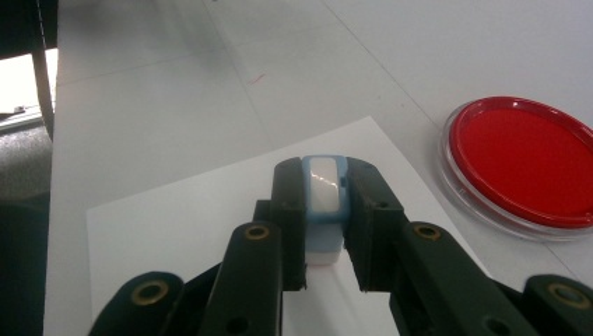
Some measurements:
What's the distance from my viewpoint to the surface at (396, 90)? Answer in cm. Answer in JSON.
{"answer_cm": 18.9}
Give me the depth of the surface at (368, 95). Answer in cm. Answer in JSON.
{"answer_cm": 18.5}
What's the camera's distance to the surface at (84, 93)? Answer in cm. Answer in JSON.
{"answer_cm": 18.1}
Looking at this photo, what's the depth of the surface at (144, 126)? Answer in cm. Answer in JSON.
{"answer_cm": 16.7}
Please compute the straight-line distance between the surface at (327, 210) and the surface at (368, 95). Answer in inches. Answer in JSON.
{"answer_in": 4.6}
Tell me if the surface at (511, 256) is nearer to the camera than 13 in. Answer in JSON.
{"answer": true}
